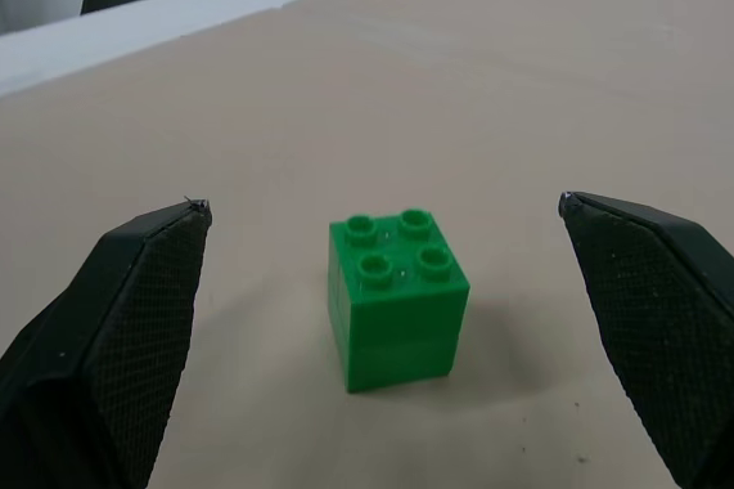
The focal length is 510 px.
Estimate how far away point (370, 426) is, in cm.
14.0
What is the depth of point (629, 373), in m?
0.080
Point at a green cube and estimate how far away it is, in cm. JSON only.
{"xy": [396, 300], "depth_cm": 12.9}
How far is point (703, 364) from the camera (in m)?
0.064
